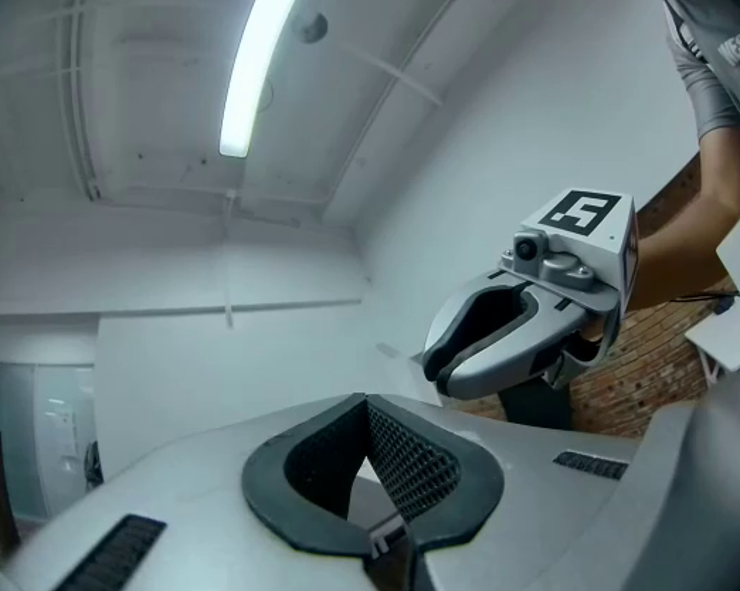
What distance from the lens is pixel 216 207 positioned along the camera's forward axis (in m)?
1.948

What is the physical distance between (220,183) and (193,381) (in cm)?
185.1

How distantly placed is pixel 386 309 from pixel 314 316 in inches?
31.83

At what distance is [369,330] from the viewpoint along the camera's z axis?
2.311m

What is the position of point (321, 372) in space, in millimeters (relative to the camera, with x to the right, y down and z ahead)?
(-428, 682, 1811)

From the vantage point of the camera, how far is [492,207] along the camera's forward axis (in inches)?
55.49

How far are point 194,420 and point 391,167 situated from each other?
2.927 m

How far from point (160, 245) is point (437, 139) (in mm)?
2780

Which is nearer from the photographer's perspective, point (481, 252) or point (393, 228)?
point (481, 252)

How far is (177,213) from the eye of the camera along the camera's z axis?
1695 mm

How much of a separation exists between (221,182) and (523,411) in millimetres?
3197

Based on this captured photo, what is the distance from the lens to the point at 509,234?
1.344m

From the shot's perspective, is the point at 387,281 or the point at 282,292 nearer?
the point at 282,292

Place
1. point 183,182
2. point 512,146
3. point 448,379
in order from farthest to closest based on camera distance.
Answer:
point 183,182 > point 512,146 > point 448,379

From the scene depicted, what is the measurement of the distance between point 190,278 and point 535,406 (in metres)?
2.771

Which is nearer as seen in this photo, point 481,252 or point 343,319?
point 481,252

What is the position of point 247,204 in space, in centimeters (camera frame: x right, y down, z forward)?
(-137.0, -102.1, 207.8)

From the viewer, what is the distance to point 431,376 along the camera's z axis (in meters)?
0.139

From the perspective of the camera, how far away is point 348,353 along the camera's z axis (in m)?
2.042

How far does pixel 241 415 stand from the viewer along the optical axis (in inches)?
51.67

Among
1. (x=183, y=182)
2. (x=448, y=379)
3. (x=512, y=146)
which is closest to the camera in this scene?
(x=448, y=379)

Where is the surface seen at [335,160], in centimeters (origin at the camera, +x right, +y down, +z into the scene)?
(-37.2, -149.5, 211.1)

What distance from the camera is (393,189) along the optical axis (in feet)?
7.151
